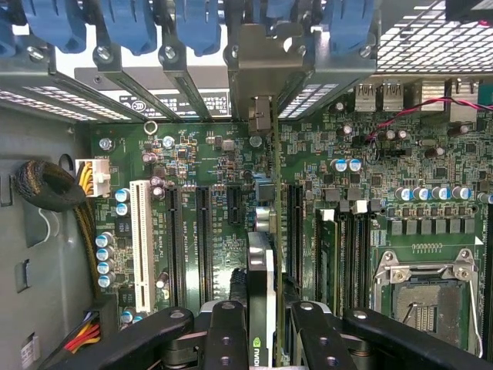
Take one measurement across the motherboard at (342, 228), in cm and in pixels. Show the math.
Physical size ≈ 27.3 cm
Endpoints: (96, 222), (487, 232)
Size in the image = √((487 − 96)² + (232 − 222)²) = 391 px
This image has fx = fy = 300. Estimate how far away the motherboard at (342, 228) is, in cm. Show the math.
Distance from the camera = focal length × physical size / size in the image = 300 × 27.3 / 391 = 20.9 cm
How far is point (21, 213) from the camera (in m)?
0.147
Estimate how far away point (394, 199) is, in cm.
21.0
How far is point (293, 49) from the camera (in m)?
0.094
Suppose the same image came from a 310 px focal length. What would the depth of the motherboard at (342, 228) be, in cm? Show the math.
Distance from the camera = focal length × physical size / size in the image = 310 × 27.3 / 391 = 21.6 cm
